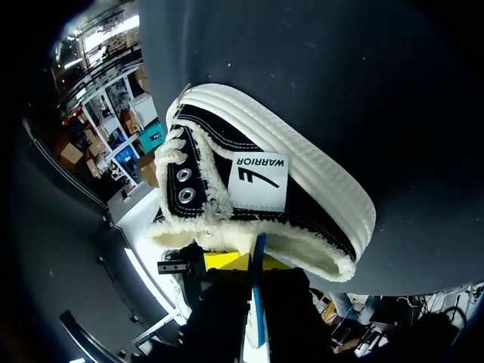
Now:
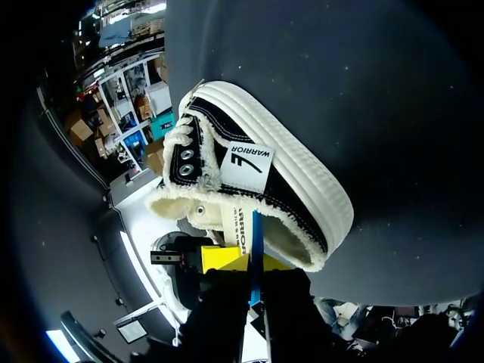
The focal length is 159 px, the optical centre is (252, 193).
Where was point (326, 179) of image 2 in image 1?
[348, 184]
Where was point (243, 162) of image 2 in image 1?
[254, 176]
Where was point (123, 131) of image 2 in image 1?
[113, 148]
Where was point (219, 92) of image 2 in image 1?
[211, 96]
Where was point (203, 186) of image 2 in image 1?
[211, 215]
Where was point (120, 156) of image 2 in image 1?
[114, 173]
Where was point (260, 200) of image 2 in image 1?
[284, 223]
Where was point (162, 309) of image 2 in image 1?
[178, 320]
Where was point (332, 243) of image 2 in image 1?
[360, 250]
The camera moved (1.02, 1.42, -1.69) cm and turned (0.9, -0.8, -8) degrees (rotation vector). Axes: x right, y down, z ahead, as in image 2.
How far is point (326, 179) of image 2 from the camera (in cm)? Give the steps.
In image 1: (348, 184)
Lens distortion: too large to triangulate
Estimated depth: about 10.8 cm
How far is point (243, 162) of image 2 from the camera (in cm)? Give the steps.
In image 1: (254, 176)
Lens distortion: small
With the camera's turn undone = (254, 176) rotated by (-0.9, 0.8, 8) degrees = (258, 179)
Shift in y = 179 - 162 = 17 px
Pixels from centre = 179 - 193 = -14 px
Depth = (focal length * move down - pixels from centre * move ahead) / shift = (159 * 1.42 - (-14) * (-1.69)) / 17 = (225.78 - 23.66) / 17 = 202.12 / 17 = 11.9 cm
